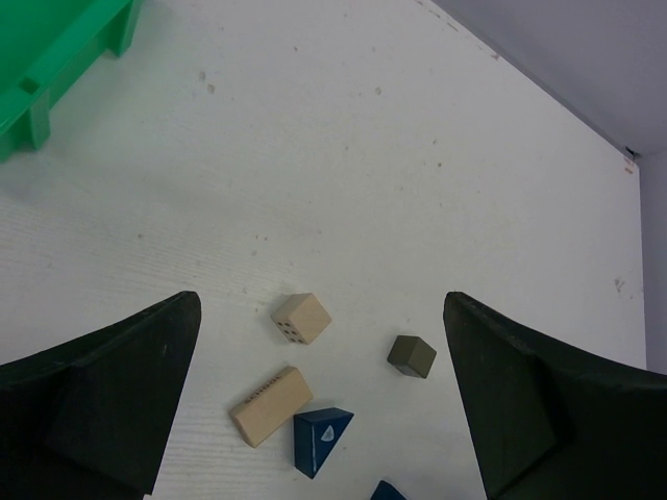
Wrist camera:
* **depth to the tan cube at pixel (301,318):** 12.3 inches
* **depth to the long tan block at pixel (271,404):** 12.0 inches
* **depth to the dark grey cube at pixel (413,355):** 14.6 inches
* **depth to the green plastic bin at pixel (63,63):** 8.0 inches
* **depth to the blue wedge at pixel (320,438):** 12.1 inches
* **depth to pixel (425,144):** 18.0 inches
